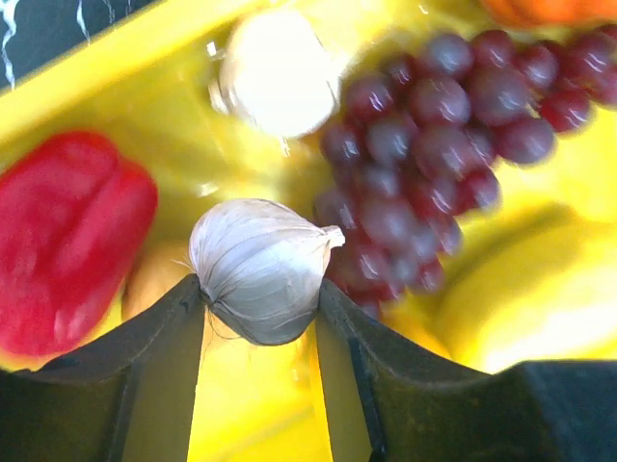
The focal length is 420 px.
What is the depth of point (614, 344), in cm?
21.6
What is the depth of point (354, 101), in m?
0.174
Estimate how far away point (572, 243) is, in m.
0.206
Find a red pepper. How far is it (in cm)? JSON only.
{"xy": [33, 242], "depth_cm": 14.3}
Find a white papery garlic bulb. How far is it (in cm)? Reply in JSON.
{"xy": [259, 265], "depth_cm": 12.3}
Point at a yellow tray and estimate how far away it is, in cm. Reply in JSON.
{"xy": [10, 115], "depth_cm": 13.1}
